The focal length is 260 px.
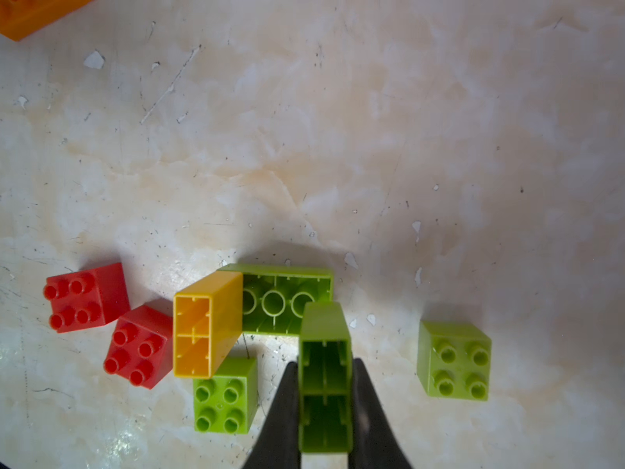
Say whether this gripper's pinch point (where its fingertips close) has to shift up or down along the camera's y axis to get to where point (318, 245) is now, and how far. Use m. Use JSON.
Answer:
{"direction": "up", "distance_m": 0.042}

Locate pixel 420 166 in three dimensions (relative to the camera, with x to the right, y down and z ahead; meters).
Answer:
(0.064, -0.037, 0.151)

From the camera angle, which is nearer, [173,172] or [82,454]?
[173,172]

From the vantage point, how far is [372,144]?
0.153 metres

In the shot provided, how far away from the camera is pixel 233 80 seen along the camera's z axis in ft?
0.522

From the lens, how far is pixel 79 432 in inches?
7.33

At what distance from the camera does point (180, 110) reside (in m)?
0.164

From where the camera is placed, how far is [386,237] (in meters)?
0.156

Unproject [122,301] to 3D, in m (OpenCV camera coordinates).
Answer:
(-0.120, 0.040, 0.172)

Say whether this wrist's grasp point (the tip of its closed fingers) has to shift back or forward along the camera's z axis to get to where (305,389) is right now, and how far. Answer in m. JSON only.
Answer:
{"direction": "back", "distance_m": 0.019}

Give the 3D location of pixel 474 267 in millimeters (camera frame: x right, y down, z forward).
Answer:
(96, 18, 152)

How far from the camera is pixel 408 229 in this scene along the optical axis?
15.5 cm

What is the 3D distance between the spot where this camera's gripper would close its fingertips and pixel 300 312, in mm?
43

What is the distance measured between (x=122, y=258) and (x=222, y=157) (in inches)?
3.52

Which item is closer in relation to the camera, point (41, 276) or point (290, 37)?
point (290, 37)

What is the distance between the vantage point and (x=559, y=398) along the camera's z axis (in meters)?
0.153

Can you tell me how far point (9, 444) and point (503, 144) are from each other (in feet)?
1.212

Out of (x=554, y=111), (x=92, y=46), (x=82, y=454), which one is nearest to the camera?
(x=554, y=111)

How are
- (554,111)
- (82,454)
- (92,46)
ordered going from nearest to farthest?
(554,111) → (92,46) → (82,454)

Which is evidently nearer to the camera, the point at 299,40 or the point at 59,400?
the point at 299,40

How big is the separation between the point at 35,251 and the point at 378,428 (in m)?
0.234

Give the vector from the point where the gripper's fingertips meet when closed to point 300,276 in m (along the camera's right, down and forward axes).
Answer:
(-0.011, -0.027, 0.046)

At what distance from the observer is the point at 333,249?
0.525ft

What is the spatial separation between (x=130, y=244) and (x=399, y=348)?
18.0 centimetres

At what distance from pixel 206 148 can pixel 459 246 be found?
16.3 cm

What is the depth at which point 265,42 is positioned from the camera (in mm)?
156

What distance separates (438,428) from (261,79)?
22.5 cm
